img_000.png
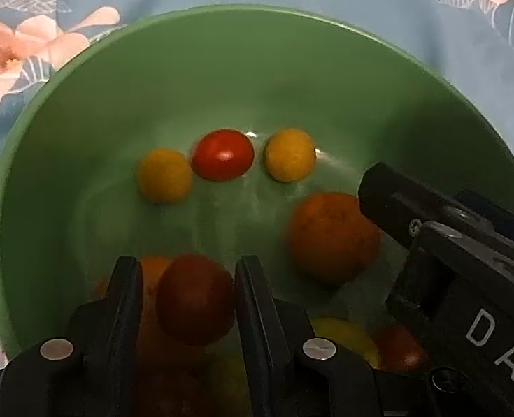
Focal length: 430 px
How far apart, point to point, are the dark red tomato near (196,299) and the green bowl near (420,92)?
About 0.149 meters.
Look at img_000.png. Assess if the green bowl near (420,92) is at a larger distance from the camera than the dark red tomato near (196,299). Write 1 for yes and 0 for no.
1
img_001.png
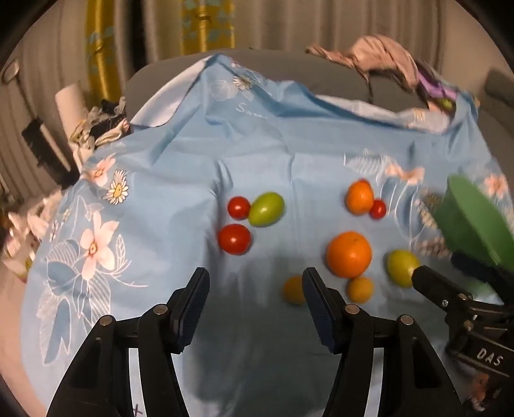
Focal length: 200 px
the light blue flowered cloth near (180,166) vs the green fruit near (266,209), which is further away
The light blue flowered cloth.
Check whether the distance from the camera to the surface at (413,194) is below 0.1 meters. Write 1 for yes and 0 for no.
0
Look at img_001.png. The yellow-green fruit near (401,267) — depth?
About 0.153 meters.
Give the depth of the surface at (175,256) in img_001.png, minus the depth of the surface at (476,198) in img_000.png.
0.037 meters.
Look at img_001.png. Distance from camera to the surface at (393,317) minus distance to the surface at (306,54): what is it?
About -0.309 meters.
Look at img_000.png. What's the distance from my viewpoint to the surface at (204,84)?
About 0.196 meters.
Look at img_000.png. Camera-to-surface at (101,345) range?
About 0.079 meters.
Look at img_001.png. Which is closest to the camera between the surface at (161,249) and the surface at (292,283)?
The surface at (292,283).
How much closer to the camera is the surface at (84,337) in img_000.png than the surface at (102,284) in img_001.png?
0.078 meters.
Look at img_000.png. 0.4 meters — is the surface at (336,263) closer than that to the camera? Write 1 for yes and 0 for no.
1
